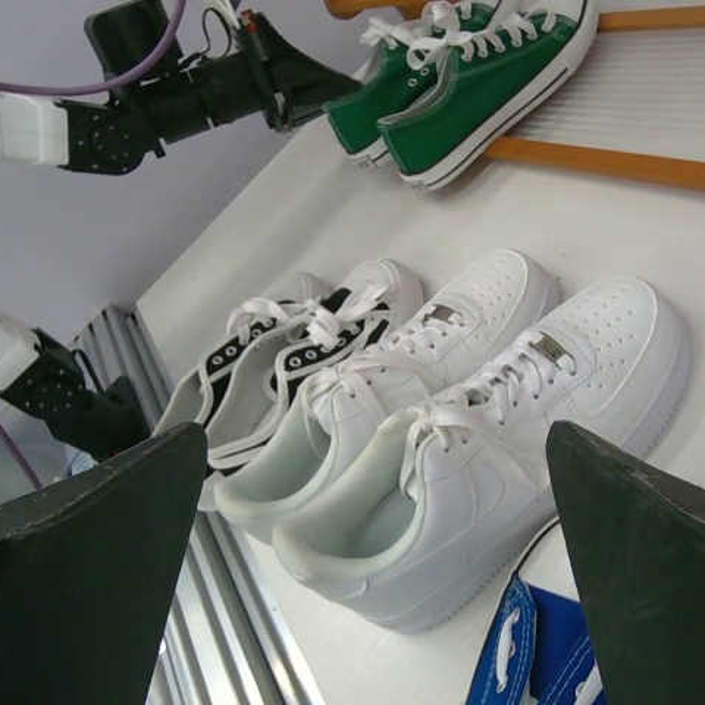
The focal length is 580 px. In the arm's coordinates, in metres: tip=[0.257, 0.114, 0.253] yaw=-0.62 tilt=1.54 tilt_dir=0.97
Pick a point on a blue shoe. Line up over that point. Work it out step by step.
Blue shoe: at (538, 660)
Where the gripper would land: (594, 627)
Offset right in the image ≈ -0.022 m
Offset up in the image ≈ -0.021 m
Image right, in the arm's axes = (cos(yaw), sin(yaw)) = (cos(-0.62), sin(-0.62)) = (0.814, -0.581)
Image up, in the arm's axes = (-sin(yaw), cos(yaw)) = (0.581, 0.814)
Move = offset right × image right + offset up × image up = -0.022 × (0.814, -0.581) + (-0.021) × (0.581, 0.814) = (-0.030, -0.004) m
Goal = tip + move = (0.257, 0.114) + (-0.030, -0.004) = (0.227, 0.110) m
Distance to move = √((-0.030)² + (-0.004)²) = 0.030 m
Lined up to begin with (within 0.02 m)? 0.030 ≥ 0.02, so no
